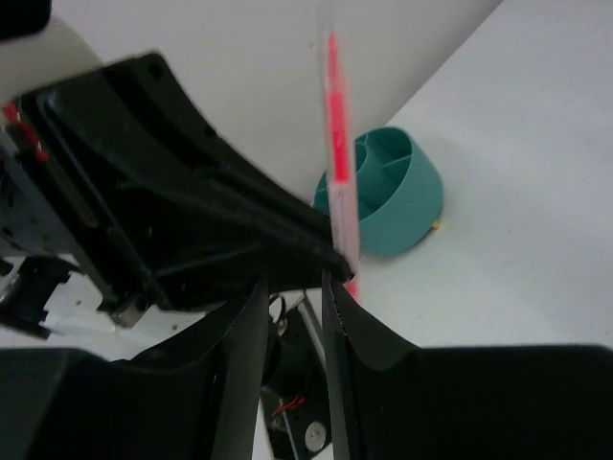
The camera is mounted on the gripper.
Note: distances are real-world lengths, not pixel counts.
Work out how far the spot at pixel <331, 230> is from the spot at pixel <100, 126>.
9.1 cm
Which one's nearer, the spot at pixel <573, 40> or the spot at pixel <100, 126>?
the spot at pixel <100, 126>
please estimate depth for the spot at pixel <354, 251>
15.3 cm
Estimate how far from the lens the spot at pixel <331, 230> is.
15.1 cm
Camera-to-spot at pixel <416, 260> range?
45.3 cm
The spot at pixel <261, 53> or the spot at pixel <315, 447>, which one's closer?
the spot at pixel <315, 447>
